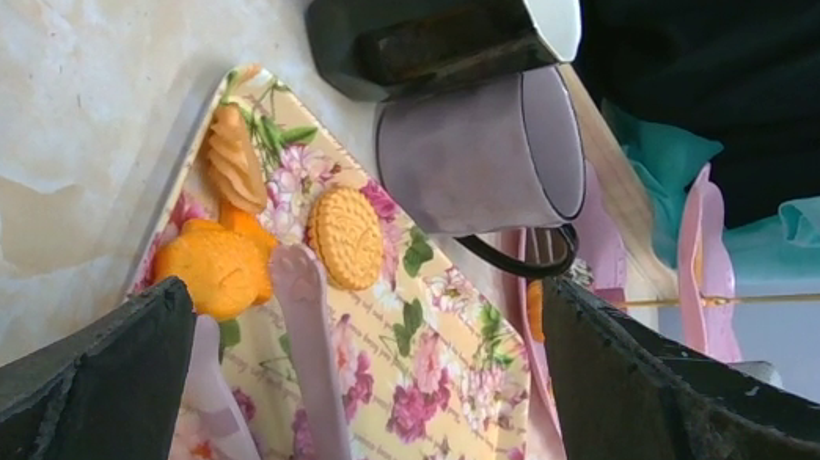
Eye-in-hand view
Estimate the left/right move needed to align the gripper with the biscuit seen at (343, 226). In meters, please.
0.011 m left.
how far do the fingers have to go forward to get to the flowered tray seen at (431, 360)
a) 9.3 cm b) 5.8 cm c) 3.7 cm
a)
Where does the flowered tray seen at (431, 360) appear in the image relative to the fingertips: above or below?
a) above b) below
b)
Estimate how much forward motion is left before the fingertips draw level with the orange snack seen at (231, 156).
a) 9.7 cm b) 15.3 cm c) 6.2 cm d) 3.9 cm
a)
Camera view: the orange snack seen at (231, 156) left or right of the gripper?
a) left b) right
a)
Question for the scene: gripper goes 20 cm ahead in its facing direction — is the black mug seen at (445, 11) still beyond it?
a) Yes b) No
b)
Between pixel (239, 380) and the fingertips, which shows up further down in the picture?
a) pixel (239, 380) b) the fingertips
a)
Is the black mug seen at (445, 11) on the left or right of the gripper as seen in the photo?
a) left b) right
b)
